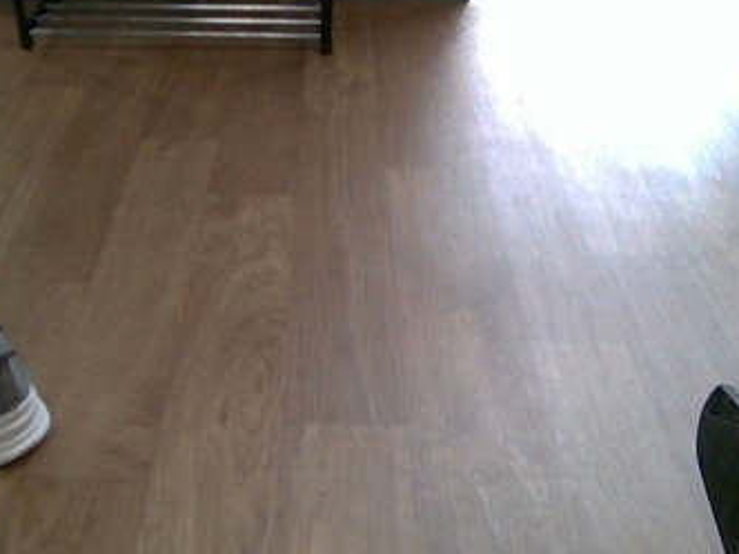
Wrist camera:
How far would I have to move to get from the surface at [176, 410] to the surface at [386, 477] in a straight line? 7.4in.
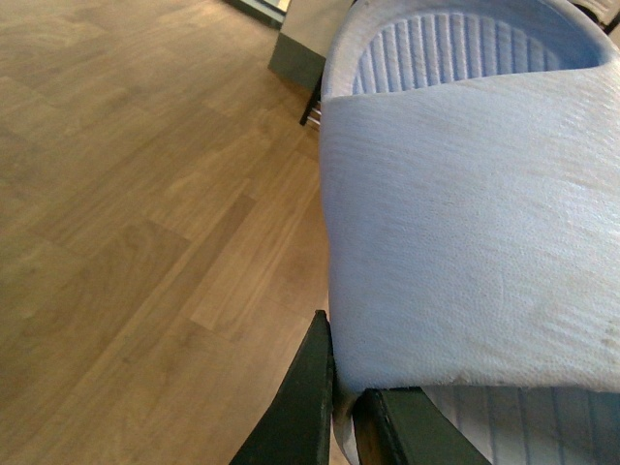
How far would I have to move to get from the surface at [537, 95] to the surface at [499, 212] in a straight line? 1.6in.
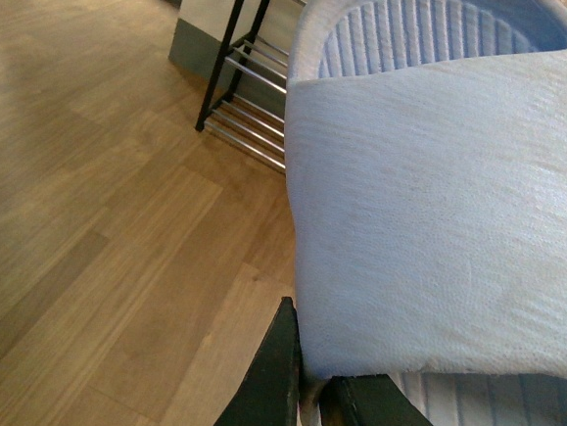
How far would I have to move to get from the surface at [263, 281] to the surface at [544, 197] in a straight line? 25.4in.
